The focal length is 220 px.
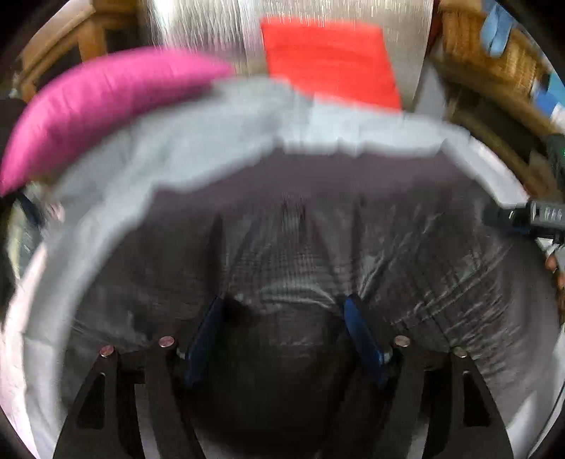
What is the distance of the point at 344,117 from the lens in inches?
13.24

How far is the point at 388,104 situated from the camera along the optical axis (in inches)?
17.37

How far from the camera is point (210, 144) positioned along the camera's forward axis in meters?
0.258

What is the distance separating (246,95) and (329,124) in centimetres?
14.5

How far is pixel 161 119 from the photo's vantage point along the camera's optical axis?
9.36 inches

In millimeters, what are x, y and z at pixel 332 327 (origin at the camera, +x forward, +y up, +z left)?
(109, -46, -28)

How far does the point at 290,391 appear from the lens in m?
0.084

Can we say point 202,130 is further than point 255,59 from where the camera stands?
No

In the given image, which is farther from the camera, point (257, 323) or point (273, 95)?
point (273, 95)

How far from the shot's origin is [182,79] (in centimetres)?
19.3

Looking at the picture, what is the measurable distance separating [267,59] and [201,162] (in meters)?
0.370

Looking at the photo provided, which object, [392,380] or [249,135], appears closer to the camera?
[392,380]

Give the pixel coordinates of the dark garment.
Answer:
(300,247)

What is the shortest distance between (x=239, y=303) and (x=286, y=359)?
0.044m

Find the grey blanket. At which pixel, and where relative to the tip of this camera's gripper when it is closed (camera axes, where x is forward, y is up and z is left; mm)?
(177, 151), offset (117, 155, 139)

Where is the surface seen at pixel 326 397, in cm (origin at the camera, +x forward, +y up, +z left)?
(8.0, -7.2, -2.1)

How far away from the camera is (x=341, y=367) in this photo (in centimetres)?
9.2

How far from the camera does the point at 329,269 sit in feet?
0.434

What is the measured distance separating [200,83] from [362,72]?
0.435m
